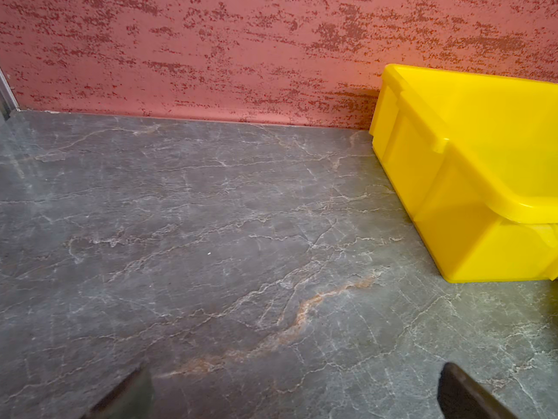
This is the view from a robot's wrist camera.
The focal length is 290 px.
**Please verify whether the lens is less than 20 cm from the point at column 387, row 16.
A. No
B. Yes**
A. No

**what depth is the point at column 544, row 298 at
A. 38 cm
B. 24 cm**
B. 24 cm

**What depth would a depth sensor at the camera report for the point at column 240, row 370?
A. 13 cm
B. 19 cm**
B. 19 cm

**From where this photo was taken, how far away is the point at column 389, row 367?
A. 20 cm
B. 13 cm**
A. 20 cm

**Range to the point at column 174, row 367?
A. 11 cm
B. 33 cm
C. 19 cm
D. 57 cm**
C. 19 cm

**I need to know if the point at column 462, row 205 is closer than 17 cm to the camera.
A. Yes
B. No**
B. No

